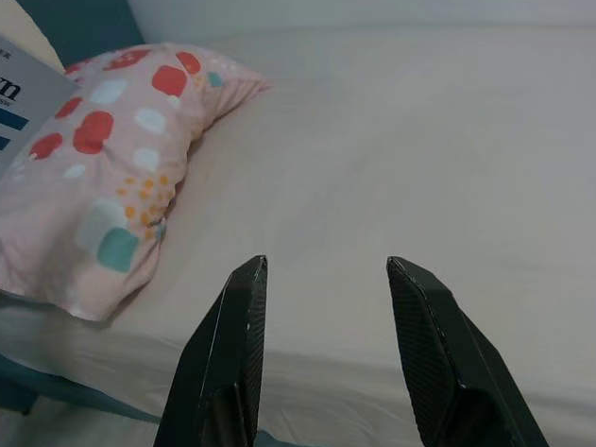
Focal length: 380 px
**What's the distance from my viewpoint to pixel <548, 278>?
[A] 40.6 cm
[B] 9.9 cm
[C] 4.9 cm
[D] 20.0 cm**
[A]

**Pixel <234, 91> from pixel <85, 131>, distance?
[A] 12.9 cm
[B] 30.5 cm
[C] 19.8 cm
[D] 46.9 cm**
[B]

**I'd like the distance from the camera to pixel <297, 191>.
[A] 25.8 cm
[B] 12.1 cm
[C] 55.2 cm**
[C]

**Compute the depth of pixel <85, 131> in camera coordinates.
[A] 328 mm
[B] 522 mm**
[B]

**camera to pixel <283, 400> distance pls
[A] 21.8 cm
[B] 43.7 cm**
[B]

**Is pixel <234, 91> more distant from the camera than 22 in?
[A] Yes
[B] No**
[A]

